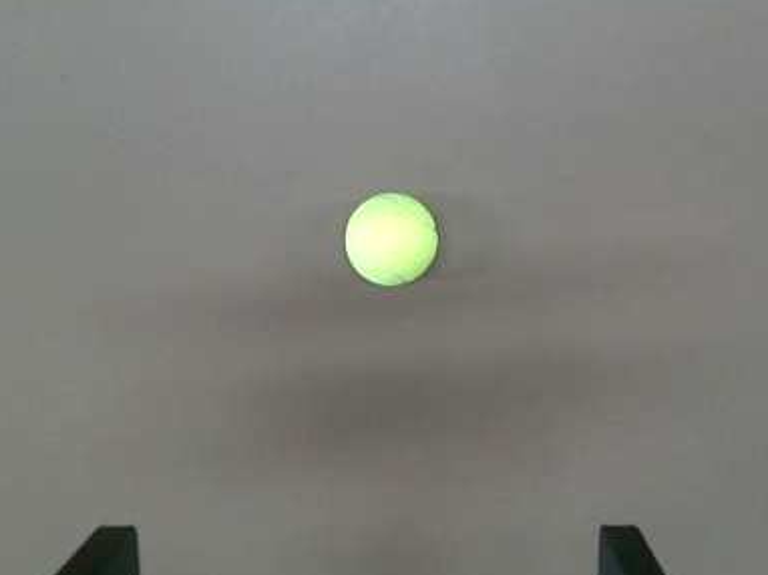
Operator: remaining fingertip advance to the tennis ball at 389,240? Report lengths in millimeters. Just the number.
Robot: 378
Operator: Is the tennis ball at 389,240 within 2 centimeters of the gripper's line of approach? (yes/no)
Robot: no
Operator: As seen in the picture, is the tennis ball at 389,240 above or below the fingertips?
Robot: above
